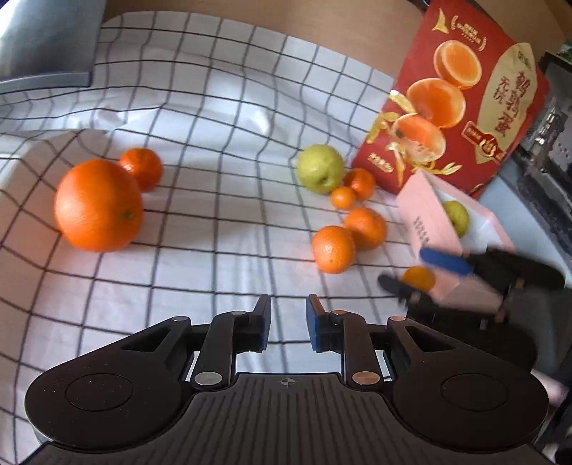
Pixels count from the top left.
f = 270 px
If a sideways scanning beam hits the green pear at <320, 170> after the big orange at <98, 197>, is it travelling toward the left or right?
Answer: right
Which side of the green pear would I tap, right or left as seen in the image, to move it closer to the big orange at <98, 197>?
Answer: right
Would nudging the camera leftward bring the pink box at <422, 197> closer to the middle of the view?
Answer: no
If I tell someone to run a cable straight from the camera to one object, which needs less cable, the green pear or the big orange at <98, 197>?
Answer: the big orange
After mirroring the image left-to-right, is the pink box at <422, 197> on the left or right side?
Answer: left
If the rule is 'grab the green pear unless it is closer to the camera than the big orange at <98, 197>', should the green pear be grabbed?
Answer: yes
